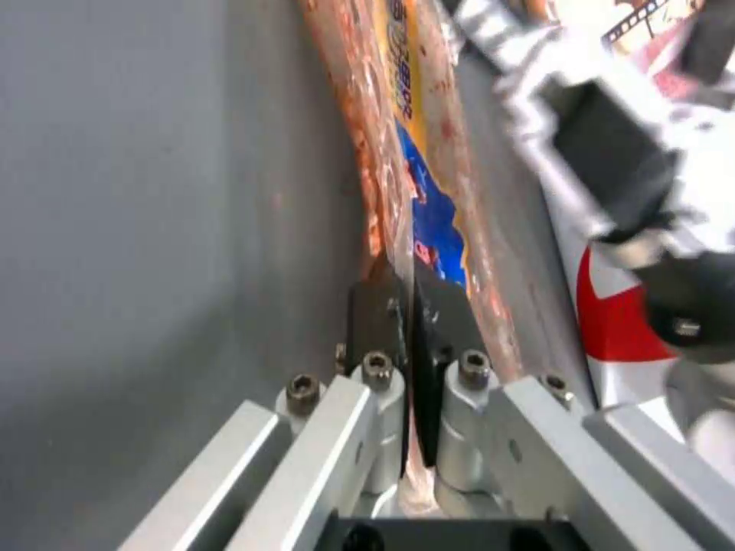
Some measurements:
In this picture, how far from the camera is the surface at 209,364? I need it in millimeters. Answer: 101 millimeters
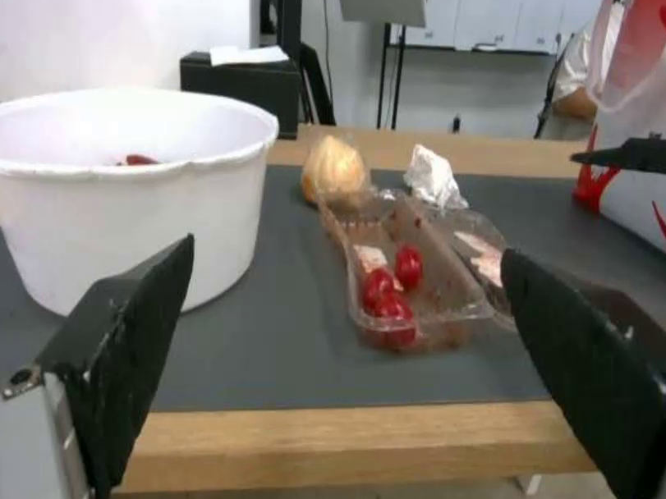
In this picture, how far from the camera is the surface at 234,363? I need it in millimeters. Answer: 256 millimeters
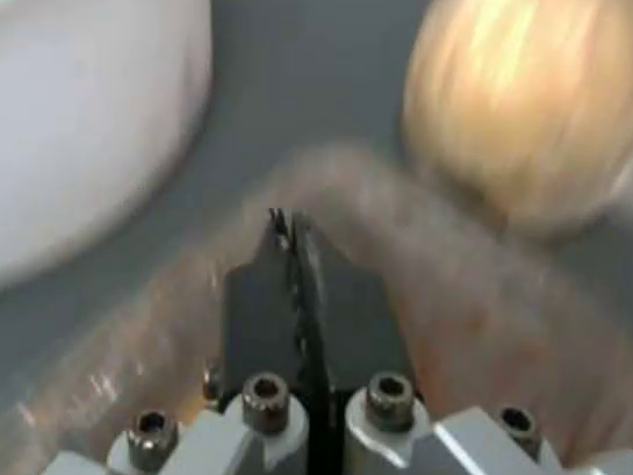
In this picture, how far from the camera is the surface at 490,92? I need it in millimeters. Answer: 179 millimeters
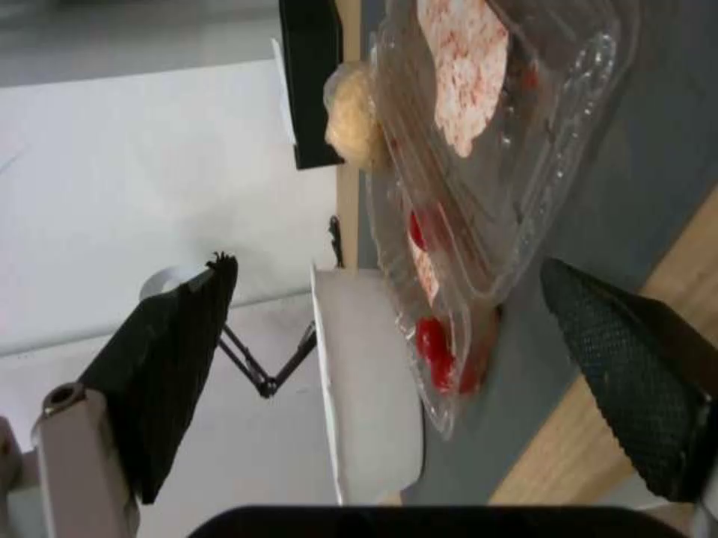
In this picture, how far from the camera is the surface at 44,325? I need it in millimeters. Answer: 981 millimeters
